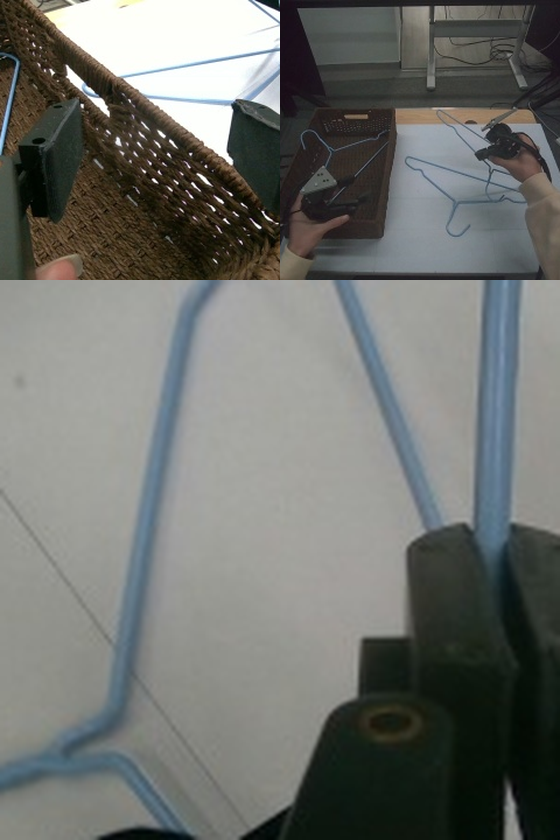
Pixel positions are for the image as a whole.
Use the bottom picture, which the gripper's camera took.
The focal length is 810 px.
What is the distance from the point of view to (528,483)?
226 millimetres

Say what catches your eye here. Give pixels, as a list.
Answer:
- lifted hanger (494,334)
- flat hanger (162,461)

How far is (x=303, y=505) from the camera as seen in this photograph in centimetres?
23.8

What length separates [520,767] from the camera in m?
0.08

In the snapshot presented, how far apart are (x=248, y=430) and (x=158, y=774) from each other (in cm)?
10.1

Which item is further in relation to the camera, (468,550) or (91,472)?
(91,472)

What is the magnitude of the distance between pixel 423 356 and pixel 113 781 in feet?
0.49

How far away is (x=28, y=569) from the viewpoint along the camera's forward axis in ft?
0.82

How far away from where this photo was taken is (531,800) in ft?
0.26

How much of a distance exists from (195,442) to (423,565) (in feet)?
0.53

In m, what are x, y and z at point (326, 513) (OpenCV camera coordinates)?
(0.014, -0.014, 0.236)

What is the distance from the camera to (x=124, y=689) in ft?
0.77

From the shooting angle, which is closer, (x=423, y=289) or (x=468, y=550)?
(x=468, y=550)

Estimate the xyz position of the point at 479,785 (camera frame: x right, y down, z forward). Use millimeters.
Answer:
(19, 22, 77)

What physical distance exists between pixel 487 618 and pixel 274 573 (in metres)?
0.15

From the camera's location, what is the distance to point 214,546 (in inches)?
9.47

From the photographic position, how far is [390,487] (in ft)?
0.77

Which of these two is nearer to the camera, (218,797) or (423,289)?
(218,797)
